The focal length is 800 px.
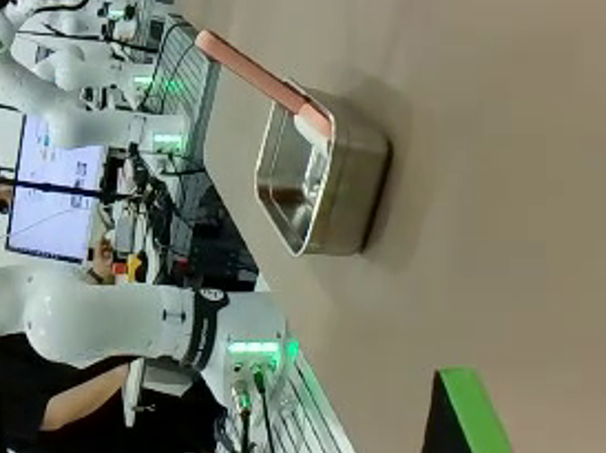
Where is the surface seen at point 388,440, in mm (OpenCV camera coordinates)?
(66, 163, 594)

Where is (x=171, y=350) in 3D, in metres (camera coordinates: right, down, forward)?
(-0.193, 0.185, 1.172)

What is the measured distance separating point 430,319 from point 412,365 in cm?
3.9

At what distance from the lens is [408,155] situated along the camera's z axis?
24.99 inches

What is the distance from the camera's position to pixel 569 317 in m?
0.427

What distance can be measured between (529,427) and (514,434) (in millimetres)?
11

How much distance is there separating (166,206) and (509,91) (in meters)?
1.939

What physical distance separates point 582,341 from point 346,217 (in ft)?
0.909

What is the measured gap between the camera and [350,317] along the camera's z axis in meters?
0.693

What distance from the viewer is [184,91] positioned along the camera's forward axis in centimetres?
243.6

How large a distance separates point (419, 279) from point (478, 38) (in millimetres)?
181

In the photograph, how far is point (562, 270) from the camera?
1.439 feet

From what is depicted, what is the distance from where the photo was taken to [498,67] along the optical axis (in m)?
0.522

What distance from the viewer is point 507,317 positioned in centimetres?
48.1

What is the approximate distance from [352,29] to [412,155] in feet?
0.667

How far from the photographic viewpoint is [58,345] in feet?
3.553

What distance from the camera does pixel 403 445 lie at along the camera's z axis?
22.51 inches

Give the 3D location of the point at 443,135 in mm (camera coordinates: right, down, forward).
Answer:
(104, -66, 586)
